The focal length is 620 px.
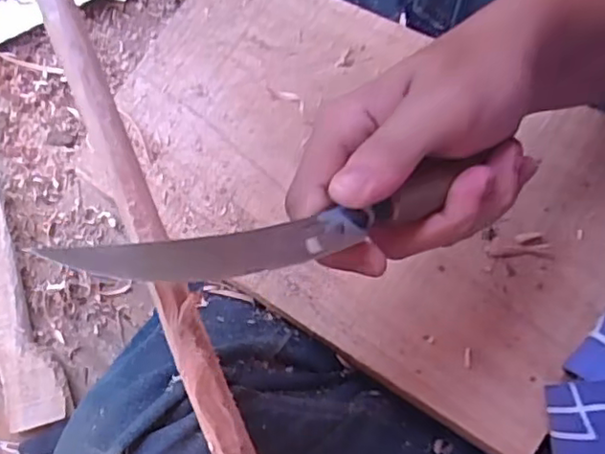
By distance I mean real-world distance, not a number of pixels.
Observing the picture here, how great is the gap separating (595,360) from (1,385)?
41.9 centimetres

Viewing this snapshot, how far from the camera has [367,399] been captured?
1.285 ft

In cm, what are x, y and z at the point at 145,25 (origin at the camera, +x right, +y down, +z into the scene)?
(-15.5, -19.6, 59.5)

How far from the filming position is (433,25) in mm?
443

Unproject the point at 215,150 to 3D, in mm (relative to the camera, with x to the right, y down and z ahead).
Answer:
(-59, -50, 412)

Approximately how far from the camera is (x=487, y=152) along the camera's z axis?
26.1 centimetres

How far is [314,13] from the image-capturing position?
1.448 ft

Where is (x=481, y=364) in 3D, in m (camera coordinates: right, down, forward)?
(0.093, 0.076, 0.374)

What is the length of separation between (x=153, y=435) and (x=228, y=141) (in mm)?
194

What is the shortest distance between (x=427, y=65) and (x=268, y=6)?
22.5cm

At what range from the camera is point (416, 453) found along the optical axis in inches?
15.07

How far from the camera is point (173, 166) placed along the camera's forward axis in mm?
408

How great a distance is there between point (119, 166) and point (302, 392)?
0.710 ft

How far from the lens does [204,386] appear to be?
0.693 feet

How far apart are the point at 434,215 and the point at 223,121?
20.3 centimetres

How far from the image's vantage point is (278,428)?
34.0cm

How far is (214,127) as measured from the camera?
0.42 metres
